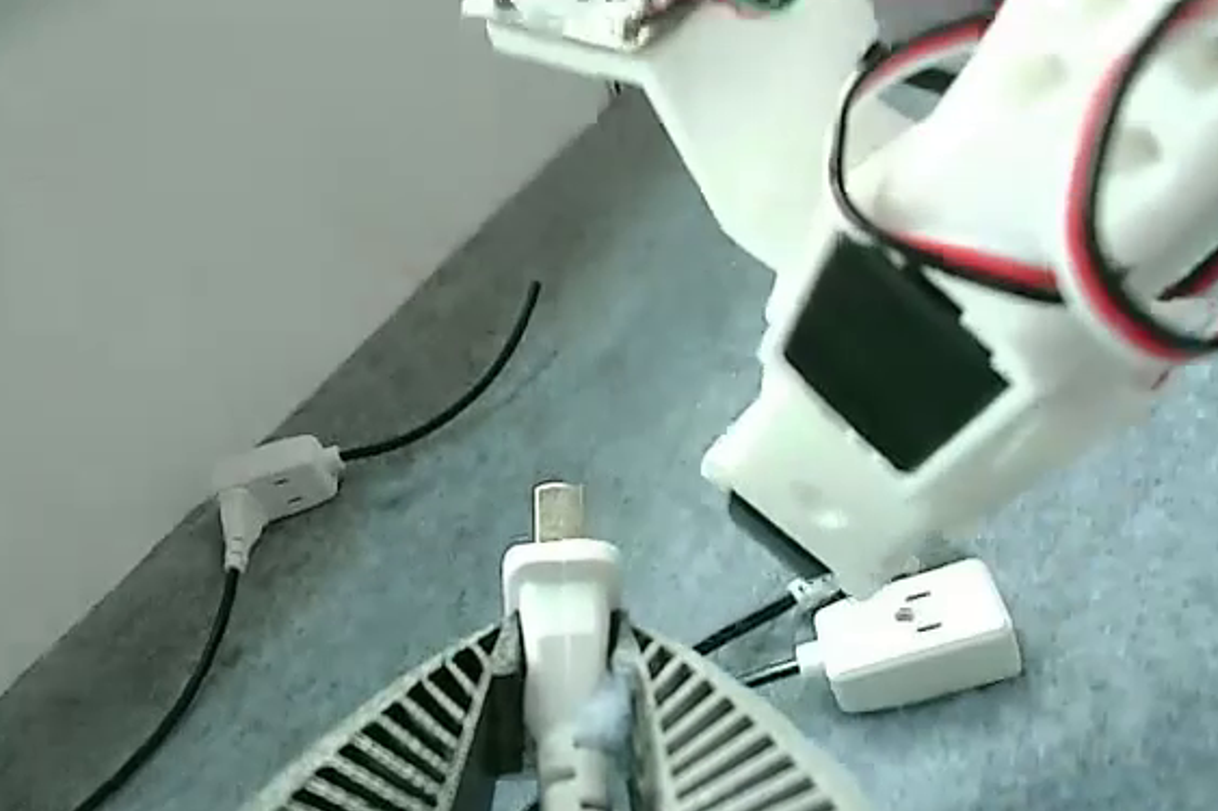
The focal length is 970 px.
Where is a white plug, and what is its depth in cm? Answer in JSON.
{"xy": [931, 634], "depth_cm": 26.2}
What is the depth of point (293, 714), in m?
0.352
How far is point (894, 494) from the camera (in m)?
0.148
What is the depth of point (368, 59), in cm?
49.2
